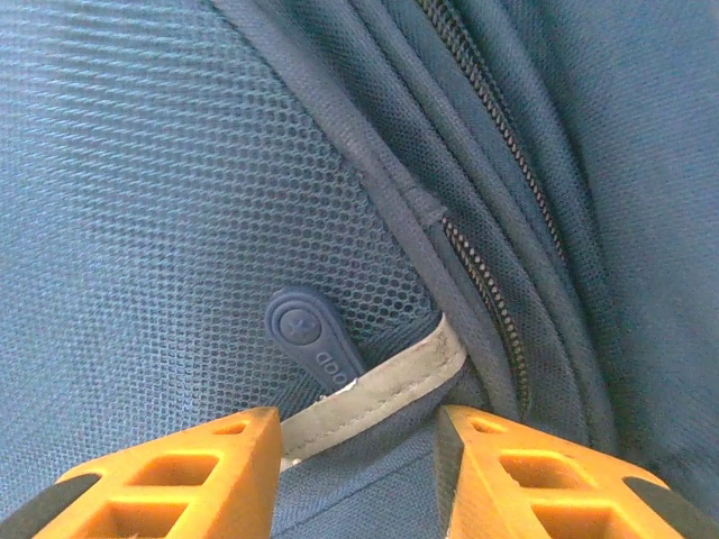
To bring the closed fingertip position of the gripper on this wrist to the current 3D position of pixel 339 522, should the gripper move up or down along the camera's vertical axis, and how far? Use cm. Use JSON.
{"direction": "down", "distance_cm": 2.6}

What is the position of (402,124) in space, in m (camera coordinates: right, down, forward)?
(0.009, -0.027, 0.084)

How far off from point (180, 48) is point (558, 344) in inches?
3.67

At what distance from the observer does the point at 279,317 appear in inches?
3.32

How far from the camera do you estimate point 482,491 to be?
63 mm

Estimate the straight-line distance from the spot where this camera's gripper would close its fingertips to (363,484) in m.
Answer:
0.016

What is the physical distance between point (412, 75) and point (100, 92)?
2.17 inches

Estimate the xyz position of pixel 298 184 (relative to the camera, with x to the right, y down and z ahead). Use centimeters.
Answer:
(-1.0, -1.4, 7.8)

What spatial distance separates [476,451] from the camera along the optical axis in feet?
0.231

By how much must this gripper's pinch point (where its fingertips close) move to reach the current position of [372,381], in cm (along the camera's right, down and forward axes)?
(0.2, -1.2, -0.7)

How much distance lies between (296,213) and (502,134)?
0.156 ft

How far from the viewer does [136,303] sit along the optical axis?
87 mm

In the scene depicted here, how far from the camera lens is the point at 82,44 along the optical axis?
0.073 meters

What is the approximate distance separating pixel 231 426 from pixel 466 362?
0.047m

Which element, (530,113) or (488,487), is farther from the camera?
(530,113)

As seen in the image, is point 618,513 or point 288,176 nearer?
point 618,513

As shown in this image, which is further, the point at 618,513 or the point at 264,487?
the point at 264,487

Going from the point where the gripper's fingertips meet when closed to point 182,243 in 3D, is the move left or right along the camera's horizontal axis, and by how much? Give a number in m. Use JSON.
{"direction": "left", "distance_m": 0.033}

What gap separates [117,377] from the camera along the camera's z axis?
0.094 metres

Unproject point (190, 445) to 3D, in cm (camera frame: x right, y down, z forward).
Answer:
(-2.8, 3.0, 7.3)

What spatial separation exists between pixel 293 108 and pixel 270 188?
0.55 inches

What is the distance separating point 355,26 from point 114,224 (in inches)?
2.24

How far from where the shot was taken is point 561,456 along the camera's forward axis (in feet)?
0.229

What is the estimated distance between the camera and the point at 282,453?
0.301 ft

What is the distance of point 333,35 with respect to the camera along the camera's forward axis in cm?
7.9
